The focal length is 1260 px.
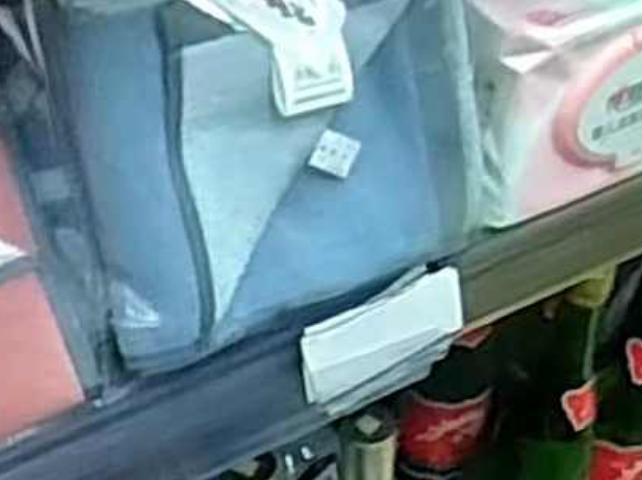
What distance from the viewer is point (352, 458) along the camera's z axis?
0.68m

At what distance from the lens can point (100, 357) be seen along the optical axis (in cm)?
51.7

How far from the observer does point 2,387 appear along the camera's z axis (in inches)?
19.47

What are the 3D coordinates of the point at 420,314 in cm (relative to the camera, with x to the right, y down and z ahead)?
(4.5, 3.4, 56.9)

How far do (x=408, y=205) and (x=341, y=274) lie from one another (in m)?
0.04

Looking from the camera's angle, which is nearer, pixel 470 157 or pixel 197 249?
pixel 197 249

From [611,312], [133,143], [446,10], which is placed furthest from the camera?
[611,312]

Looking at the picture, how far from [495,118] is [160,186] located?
17.4 centimetres

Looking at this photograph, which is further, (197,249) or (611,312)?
(611,312)

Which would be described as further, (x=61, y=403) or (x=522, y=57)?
(x=522, y=57)

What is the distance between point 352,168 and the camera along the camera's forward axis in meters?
0.55

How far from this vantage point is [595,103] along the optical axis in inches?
23.78

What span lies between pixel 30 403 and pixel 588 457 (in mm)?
479

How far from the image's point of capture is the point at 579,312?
2.579 feet

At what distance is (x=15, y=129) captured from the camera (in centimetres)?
51.1

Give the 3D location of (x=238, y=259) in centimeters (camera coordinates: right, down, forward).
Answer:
(-3.4, 0.8, 52.6)

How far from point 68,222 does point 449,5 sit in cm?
18.6

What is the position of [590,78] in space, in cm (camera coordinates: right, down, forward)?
(12.6, -7.5, 59.4)

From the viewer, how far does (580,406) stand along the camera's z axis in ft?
2.70

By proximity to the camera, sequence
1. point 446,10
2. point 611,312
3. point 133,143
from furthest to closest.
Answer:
point 611,312 → point 446,10 → point 133,143

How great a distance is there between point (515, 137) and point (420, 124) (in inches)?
2.34

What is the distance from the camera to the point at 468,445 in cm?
95.7

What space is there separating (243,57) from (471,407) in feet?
1.68
